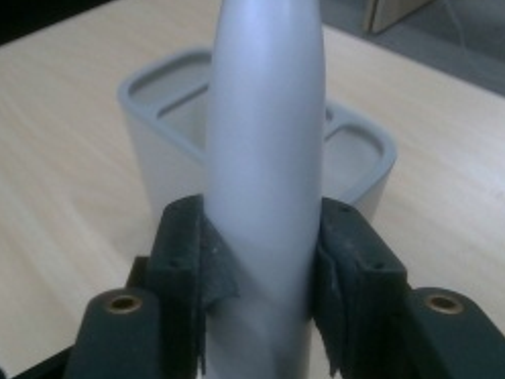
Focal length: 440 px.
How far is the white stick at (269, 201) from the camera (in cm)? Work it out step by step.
Actual size: about 2.2 cm
Edge pixels: (207, 200), (319, 203)
Size in the image = sqrt((319 - 207)^2 + (203 - 200)^2) = 112 px
Distance from the camera = focal length * actual size / size in the image = 440 * 2.2 / 112 = 8.6 cm
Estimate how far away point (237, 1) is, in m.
0.083
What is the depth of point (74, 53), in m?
0.508
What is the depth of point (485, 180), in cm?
34.8
